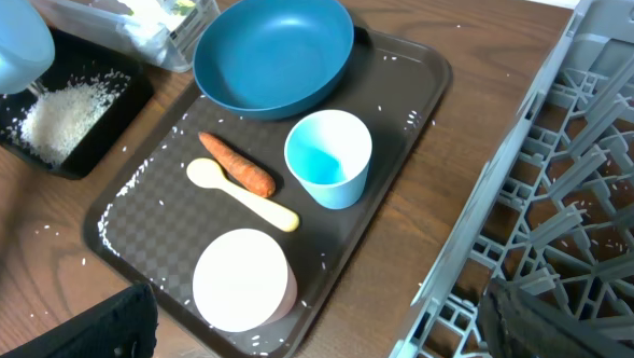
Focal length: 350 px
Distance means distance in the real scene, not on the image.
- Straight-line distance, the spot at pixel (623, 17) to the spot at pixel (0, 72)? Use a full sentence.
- A straight line from the spot at pixel (623, 17) to the spot at pixel (0, 72) would be 60.3 centimetres long.
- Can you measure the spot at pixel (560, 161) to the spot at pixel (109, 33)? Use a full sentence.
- The vector from the spot at pixel (560, 161) to the spot at pixel (109, 33) has a length of 57.4 centimetres.
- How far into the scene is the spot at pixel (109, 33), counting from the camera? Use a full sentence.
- The spot at pixel (109, 33) is at a depth of 48.0 centimetres.
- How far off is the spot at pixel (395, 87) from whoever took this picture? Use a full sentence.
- The distance from the camera to the spot at pixel (395, 87) is 42.1 centimetres.
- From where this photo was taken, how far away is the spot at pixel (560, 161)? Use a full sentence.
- Relative to the camera, the spot at pixel (560, 161) sits at a depth of 33.9 centimetres.
